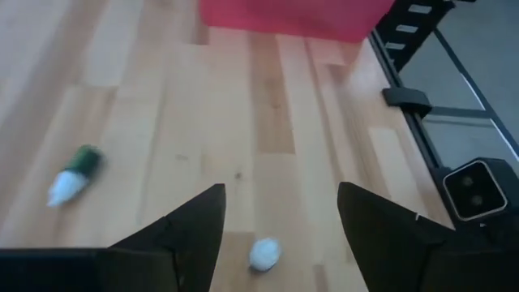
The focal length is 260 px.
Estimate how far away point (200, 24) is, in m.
0.363
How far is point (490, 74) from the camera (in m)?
1.954
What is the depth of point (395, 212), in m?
0.076
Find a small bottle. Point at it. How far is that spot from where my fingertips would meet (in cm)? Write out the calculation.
Where the fingertips would meet: pixel (285, 194), depth ≈ 11.0 cm
Small bottle: pixel (73, 178), depth ≈ 19.9 cm
Ahead = object depth - fingertip depth = 19.9 - 11.0 = 8.9 cm
Right of the fingertips ≈ -15.4 cm
Down from the fingertips ≈ 0.4 cm
Distance = √(ahead² + right² + down²) = √(8.9² + (-15.4)² + 0.4²) = 17.8 cm
